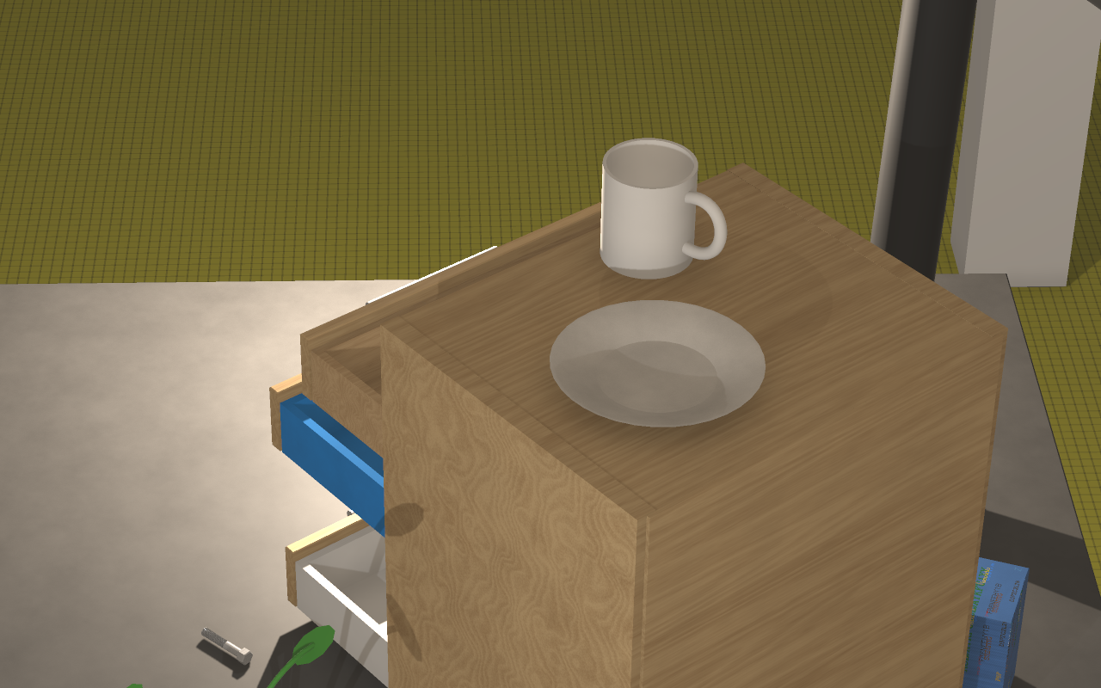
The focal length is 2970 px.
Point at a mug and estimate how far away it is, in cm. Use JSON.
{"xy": [654, 210], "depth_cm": 231.3}
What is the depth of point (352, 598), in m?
2.673
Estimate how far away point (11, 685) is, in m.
2.604
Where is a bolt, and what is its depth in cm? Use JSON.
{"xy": [228, 646], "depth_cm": 263.6}
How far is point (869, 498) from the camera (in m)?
2.282
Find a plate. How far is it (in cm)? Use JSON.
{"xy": [657, 363], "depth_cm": 225.3}
